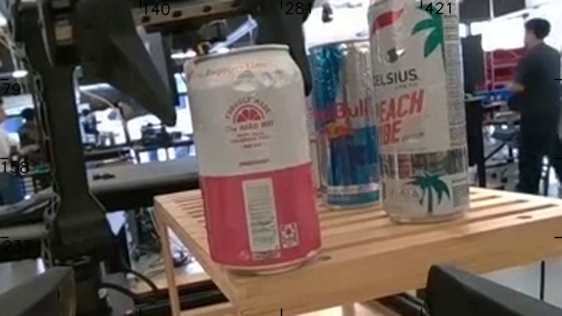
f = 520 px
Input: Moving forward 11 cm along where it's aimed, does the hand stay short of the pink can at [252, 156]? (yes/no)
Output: yes
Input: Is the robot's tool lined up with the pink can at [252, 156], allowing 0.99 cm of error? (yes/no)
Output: no
